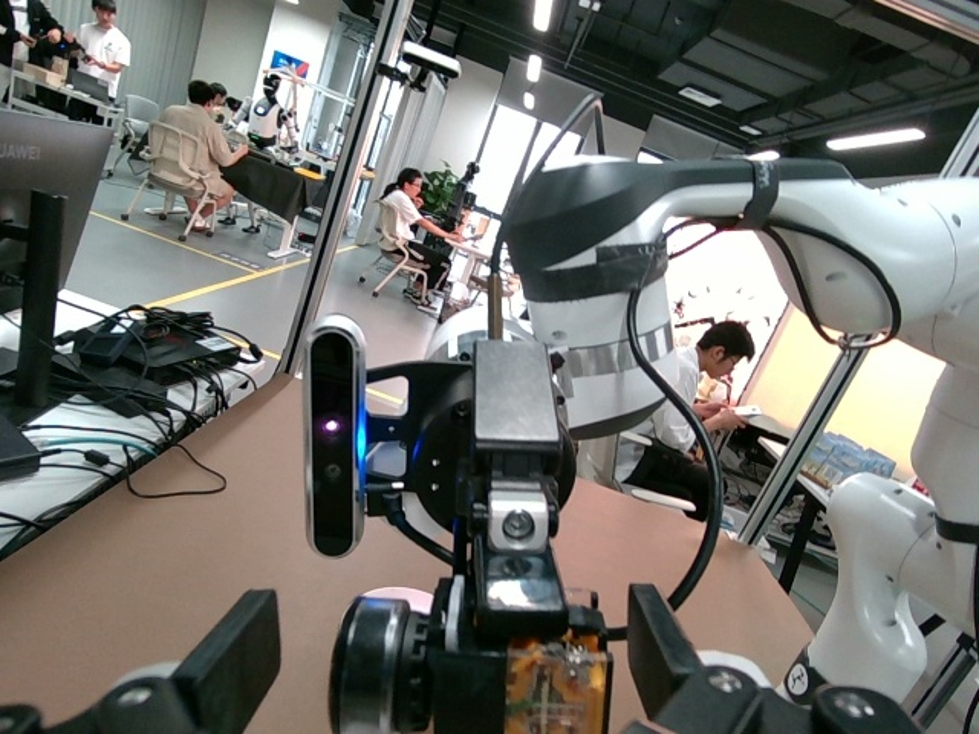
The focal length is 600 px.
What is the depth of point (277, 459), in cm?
104.3
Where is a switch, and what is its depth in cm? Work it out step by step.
Pixel: (554, 682)
Endpoints: (507, 682), (609, 682)
Apparent size = 609 - 507 = 102 px
Physical size ≈ 3.0 cm
Depth = focal length * physical size / apparent size = 600 * 3.0 / 102 = 17.6 cm
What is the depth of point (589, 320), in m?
0.444
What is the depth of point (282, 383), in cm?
134.5
